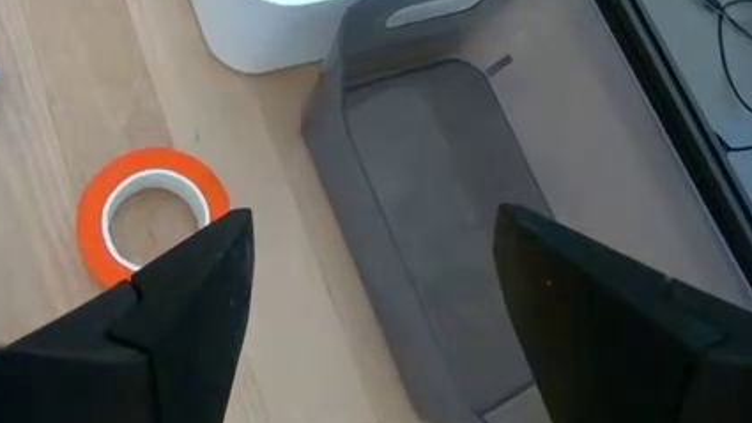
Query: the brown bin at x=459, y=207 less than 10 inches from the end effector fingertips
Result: Yes
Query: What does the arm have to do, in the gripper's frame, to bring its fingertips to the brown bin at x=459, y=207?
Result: 2.6 inches right, 3.6 inches down and 7.0 inches forward
